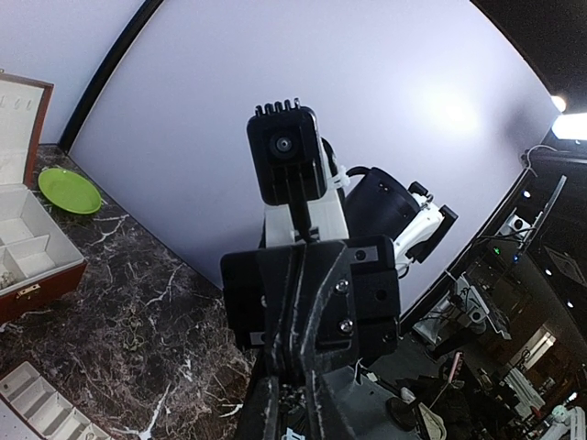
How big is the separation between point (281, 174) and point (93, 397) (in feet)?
1.14

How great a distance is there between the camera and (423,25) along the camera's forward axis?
1.952 ft

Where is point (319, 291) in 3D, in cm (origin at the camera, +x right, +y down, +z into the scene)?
(1.3, 2.7, 12.1)

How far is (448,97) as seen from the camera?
2.053 ft

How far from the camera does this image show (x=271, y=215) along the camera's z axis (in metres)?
0.18

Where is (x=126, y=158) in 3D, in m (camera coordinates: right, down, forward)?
(-0.412, -0.163, 0.731)

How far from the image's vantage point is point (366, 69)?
63.5 centimetres

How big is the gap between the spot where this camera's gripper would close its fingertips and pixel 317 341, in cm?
5.5

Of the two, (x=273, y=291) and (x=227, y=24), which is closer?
(x=273, y=291)

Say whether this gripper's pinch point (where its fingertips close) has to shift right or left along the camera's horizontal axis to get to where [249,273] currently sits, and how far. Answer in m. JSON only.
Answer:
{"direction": "left", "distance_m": 0.023}

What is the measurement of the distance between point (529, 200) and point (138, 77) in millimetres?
1045

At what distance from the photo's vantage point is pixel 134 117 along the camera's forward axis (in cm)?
70.9

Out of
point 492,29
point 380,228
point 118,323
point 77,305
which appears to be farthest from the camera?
point 492,29

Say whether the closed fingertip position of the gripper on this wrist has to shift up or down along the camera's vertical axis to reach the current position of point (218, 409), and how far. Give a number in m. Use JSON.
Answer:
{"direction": "down", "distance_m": 0.226}

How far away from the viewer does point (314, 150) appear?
154mm

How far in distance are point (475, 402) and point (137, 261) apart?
11.499ft

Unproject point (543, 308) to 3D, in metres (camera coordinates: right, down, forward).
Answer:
(3.827, 1.297, 3.461)

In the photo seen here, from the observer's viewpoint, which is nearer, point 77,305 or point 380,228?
point 380,228

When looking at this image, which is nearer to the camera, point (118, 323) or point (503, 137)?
point (118, 323)

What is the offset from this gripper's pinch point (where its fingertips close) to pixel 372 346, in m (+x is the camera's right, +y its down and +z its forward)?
(0.045, 0.015, 0.067)

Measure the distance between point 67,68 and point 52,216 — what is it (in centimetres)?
37.6

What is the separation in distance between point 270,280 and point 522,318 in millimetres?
5005

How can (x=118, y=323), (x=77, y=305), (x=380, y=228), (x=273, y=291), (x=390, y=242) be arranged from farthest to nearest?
(x=118, y=323) → (x=77, y=305) → (x=380, y=228) → (x=390, y=242) → (x=273, y=291)

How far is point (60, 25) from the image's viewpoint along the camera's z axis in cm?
44.7

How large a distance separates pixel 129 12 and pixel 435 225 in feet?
2.71

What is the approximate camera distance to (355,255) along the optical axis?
0.573ft

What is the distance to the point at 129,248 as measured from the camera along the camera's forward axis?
0.58 metres
